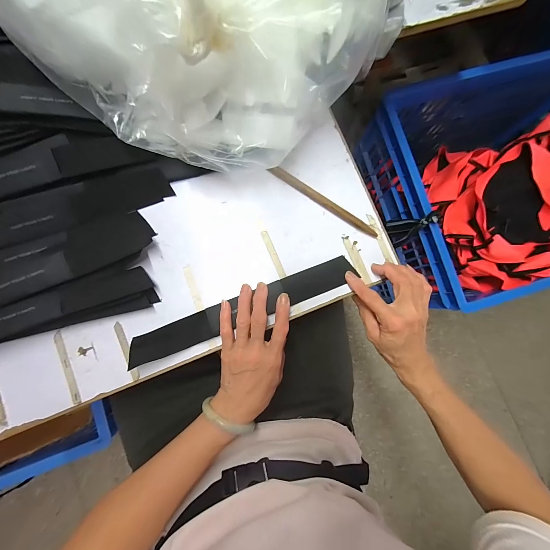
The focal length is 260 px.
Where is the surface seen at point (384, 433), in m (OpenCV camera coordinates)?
(0.444, 0.643, 1.071)

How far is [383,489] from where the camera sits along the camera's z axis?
1.048 meters

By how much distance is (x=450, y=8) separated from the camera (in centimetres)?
41.5

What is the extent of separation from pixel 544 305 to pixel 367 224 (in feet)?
4.255

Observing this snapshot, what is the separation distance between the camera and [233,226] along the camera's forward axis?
0.366m

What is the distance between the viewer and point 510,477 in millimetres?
278

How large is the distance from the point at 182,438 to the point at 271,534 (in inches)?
5.35

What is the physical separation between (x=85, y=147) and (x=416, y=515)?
1485mm

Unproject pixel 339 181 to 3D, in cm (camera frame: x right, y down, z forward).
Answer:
(9.3, -13.5, 38.3)

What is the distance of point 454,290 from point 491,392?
2.464ft

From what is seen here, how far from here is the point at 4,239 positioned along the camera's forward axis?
1.093 ft

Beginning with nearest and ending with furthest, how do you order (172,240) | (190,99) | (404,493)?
1. (190,99)
2. (172,240)
3. (404,493)

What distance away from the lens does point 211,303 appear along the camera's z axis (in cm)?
34.7

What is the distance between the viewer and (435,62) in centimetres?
116.9

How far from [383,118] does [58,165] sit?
0.748 meters

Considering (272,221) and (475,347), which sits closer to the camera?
(272,221)

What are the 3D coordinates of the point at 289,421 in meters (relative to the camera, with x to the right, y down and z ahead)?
(0.021, 0.204, 0.368)

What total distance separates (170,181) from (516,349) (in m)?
1.493

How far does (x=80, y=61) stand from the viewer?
27.4 cm

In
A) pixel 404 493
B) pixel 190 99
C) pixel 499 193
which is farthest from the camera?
pixel 404 493

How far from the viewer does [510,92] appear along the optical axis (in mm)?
925

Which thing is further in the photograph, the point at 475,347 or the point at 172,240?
the point at 475,347

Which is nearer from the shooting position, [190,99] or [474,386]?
[190,99]
